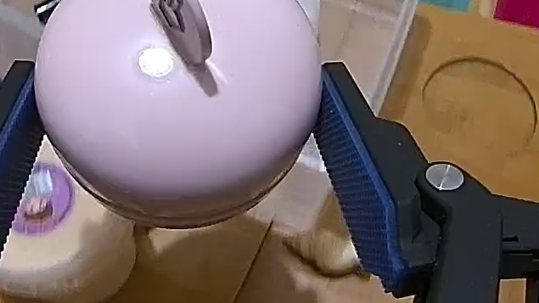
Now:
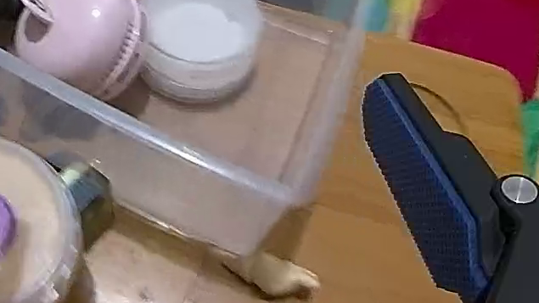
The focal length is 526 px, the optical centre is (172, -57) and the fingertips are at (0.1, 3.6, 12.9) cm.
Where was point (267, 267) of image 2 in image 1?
[325, 244]
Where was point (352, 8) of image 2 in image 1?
out of view
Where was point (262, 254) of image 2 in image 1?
[321, 232]
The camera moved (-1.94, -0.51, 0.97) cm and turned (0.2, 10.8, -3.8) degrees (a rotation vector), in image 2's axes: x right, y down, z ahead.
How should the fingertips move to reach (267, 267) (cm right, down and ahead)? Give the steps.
Same point in image 1: (325, 244)
Lens distortion: too large to triangulate
Estimated depth ≈ 18.2 cm
Right of the camera ≈ 3.8 cm
Down from the camera ≈ 13.2 cm
From the fingertips = (right, down, depth) − fingertips = (3.8, 13.2, 18.2) − (0.1, 3.6, 12.9) = (3.7, 9.6, 5.3) cm
Between the fingers? no
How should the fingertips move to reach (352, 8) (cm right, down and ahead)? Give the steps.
Same point in image 1: out of view, so can't triangulate
Estimated depth ≈ 22.8 cm
Right of the camera ≈ 8.2 cm
Down from the camera ≈ 2.9 cm
From the fingertips = (right, down, depth) − fingertips = (8.2, 2.9, 22.8) − (0.1, 3.6, 12.9) = (8.1, -0.7, 9.9) cm
Between the fingers? no
